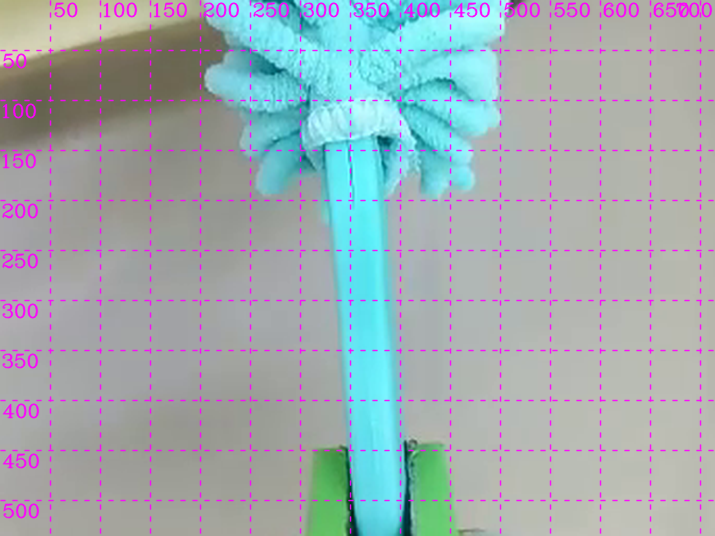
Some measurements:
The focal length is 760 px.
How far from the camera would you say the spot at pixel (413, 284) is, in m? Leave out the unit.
0.440
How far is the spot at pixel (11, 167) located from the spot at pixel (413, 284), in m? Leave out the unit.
0.238
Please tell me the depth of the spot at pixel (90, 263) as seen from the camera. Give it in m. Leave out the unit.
0.391
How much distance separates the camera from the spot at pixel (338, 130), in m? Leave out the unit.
0.120
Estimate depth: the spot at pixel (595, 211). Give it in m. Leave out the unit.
0.477
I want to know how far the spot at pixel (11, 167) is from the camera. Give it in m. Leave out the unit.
0.382
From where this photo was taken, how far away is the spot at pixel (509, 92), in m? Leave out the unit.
0.465
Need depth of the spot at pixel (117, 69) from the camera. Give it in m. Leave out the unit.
0.401
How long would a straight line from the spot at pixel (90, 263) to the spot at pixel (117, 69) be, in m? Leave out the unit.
0.110
